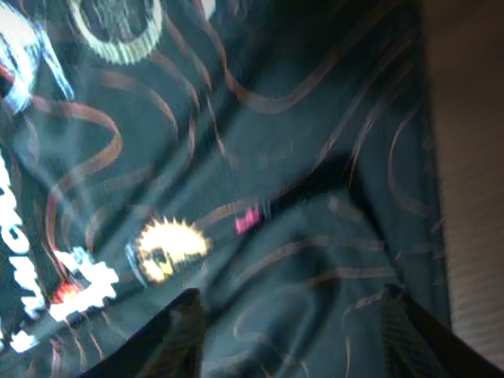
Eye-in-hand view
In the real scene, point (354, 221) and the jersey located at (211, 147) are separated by 7 cm, point to point.
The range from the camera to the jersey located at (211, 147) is 17 cm.
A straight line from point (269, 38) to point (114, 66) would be 7 cm long.
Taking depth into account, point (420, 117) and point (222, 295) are 12 cm apart.
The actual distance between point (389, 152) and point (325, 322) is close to 9 cm.
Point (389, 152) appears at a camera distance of 15 cm.
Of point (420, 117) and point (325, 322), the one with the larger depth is point (325, 322).
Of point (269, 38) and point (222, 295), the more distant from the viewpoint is point (222, 295).
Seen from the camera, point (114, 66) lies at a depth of 17 cm.
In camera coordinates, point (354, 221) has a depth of 17 cm.
